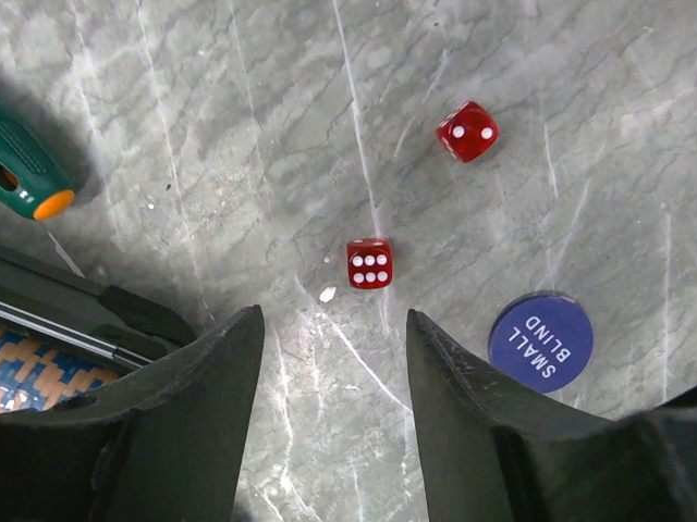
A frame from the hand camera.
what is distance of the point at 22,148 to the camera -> about 166mm
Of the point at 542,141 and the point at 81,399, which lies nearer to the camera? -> the point at 81,399
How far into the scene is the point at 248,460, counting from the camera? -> about 225mm
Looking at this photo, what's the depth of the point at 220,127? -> about 187mm
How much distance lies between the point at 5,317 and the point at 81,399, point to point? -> about 101mm
